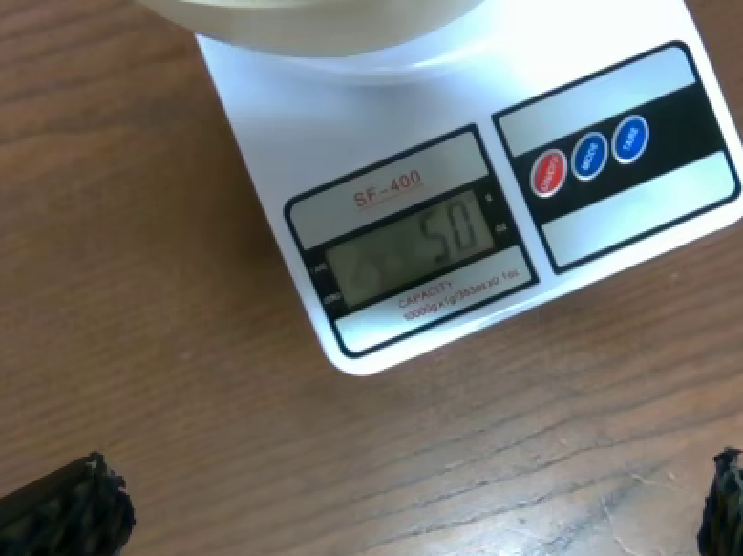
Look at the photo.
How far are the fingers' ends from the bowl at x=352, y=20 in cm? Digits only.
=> 9.7
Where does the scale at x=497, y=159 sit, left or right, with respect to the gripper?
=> right
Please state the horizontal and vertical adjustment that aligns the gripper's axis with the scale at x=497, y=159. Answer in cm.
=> right by 2.5 / up by 2.1
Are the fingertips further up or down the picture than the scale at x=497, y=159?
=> down
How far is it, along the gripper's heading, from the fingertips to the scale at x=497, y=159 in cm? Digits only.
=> 12.5
